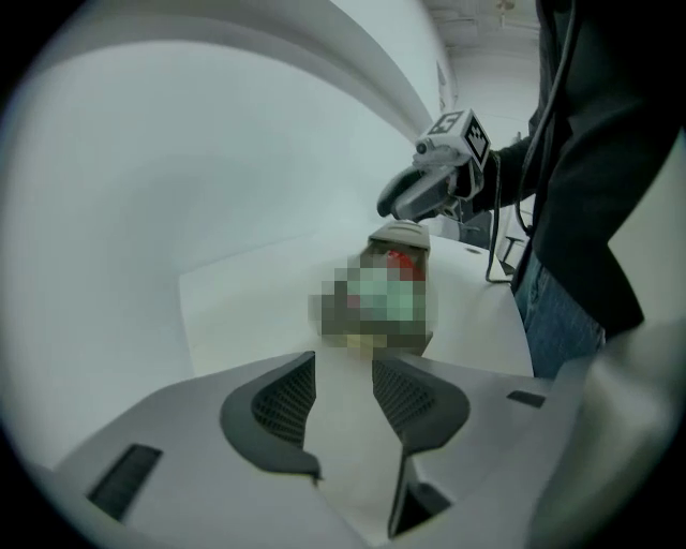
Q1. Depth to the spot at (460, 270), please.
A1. The camera is 349 millimetres from the spot at (460, 270).

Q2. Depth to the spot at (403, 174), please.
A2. The camera is 219 millimetres from the spot at (403, 174).

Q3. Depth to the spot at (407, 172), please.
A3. The camera is 215 millimetres from the spot at (407, 172).

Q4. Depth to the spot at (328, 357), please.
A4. The camera is 159 millimetres from the spot at (328, 357).

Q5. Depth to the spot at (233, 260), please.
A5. The camera is 357 millimetres from the spot at (233, 260).

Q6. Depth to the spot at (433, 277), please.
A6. The camera is 316 millimetres from the spot at (433, 277).

